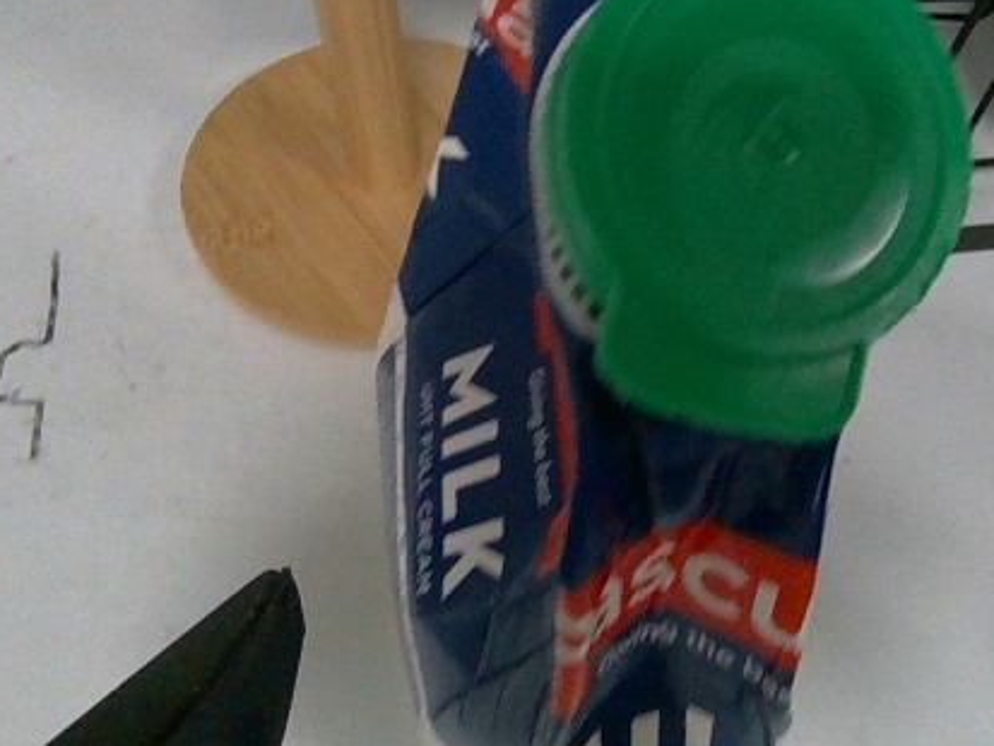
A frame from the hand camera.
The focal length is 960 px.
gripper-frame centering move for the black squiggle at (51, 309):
left by 0.17 m and down by 0.06 m
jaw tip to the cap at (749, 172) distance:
0.05 m
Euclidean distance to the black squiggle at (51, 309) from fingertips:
0.26 m
